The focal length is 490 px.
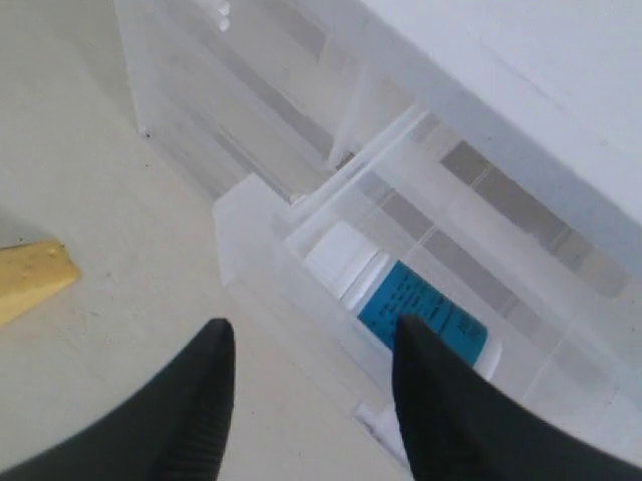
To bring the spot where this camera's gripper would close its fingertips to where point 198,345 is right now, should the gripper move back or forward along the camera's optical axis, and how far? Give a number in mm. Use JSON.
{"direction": "back", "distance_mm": 20}

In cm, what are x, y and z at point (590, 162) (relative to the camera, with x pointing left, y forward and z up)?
(-7.8, 14.4, 1.6)

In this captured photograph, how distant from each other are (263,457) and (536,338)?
18.4 cm

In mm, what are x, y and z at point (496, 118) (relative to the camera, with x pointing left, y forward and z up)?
(-53, 149, 30)

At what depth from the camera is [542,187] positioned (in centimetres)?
15.1

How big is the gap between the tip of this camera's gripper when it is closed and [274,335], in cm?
23.3

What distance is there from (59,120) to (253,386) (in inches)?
10.09

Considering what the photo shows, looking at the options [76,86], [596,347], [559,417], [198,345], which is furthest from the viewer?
[76,86]

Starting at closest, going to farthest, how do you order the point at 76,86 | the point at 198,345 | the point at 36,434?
the point at 198,345 → the point at 36,434 → the point at 76,86

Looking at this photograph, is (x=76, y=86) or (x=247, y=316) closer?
(x=247, y=316)

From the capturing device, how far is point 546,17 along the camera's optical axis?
0.18 m

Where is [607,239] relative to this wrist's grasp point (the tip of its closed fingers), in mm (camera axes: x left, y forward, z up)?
(-85, 26, 26)

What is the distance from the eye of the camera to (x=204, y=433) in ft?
0.29

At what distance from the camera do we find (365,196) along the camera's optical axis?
241mm

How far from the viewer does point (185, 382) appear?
3.36 inches

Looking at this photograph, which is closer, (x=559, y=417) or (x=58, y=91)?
(x=559, y=417)

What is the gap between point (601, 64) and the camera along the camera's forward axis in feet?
0.56

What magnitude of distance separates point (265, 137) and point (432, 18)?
0.13m

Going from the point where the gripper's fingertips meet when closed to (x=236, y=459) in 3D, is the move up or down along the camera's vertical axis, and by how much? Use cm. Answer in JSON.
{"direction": "down", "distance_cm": 11.5}

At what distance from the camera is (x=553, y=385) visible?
0.743ft

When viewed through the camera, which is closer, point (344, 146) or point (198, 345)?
point (198, 345)

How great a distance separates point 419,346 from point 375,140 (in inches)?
3.31

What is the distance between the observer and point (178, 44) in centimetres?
27.1

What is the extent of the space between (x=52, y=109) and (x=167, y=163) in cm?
10.0

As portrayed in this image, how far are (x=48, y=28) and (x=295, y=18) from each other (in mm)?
334

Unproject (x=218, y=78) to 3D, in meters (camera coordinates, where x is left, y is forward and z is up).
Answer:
(0.055, 0.268, 0.076)

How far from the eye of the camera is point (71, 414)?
30.1 centimetres
